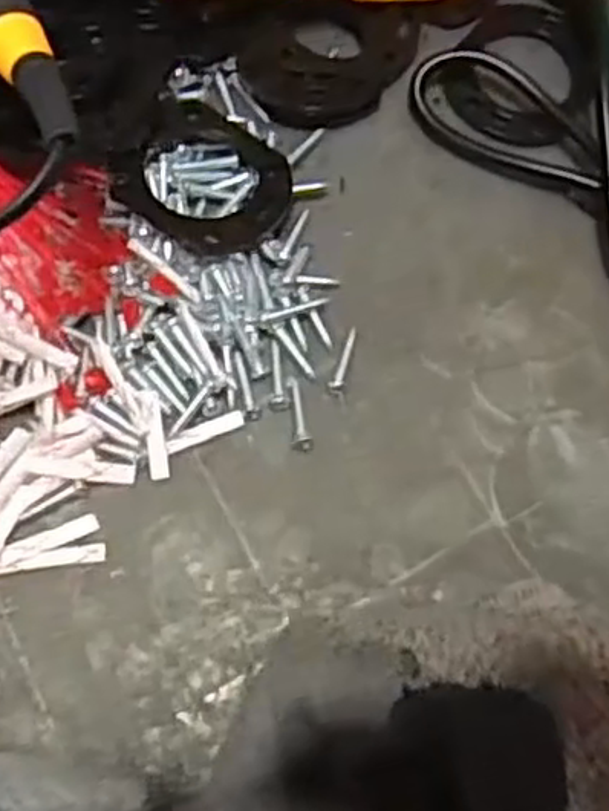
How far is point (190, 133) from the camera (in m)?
0.32
